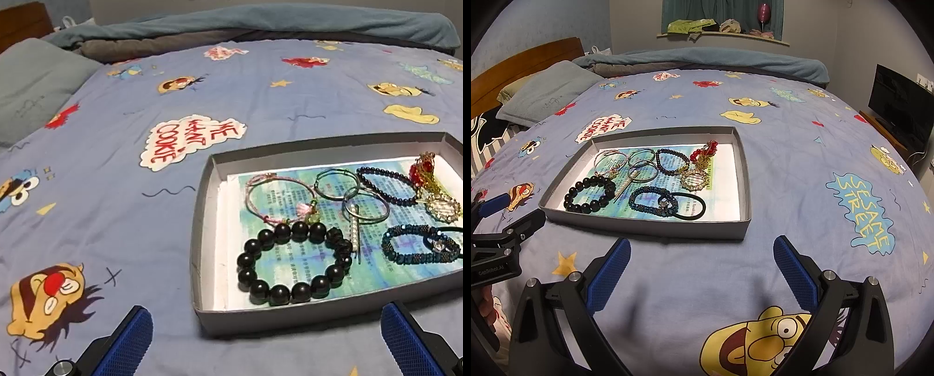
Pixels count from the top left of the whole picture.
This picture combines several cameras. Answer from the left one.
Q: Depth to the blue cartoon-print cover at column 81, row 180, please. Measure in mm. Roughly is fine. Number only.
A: 365
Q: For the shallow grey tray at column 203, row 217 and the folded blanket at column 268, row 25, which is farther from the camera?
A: folded blanket
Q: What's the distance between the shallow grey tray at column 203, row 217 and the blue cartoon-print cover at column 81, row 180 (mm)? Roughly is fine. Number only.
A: 226
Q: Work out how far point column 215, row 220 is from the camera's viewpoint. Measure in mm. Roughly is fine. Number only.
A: 267
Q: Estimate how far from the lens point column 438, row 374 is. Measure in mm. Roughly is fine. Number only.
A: 48
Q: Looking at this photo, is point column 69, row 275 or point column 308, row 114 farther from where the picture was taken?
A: point column 308, row 114
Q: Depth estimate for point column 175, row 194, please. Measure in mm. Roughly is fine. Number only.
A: 308
